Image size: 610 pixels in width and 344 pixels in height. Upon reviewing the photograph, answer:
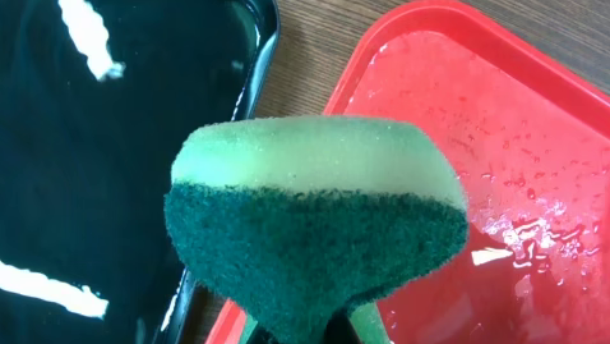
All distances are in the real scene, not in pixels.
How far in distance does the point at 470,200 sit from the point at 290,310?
0.21 metres

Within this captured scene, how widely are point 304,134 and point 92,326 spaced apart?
230 mm

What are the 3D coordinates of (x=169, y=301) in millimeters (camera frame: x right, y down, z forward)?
(-80, 76, 244)

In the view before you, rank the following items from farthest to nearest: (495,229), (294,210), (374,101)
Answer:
(495,229), (374,101), (294,210)

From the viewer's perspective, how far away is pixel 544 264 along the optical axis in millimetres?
272

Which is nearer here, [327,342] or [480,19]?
[327,342]

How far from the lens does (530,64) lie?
23.4 cm

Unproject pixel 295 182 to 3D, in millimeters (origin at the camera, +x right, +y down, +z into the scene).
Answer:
(-2, 2, 70)

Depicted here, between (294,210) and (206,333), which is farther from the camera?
(206,333)

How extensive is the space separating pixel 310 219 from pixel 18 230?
0.731 feet

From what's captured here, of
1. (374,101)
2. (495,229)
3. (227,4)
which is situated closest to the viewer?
(227,4)

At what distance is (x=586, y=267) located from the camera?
277 mm

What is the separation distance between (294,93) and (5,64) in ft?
0.48

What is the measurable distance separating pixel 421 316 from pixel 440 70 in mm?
155

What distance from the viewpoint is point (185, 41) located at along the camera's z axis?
0.709 feet

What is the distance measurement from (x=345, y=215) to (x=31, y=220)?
221 millimetres

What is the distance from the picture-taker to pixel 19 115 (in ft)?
0.70

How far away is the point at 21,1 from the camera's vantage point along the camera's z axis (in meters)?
0.20

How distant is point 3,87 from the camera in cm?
21.0

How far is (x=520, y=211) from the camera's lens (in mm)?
261

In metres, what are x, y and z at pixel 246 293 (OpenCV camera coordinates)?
(-0.010, 0.022, 0.074)

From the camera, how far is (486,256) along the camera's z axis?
265 millimetres

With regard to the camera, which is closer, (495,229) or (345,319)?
(345,319)
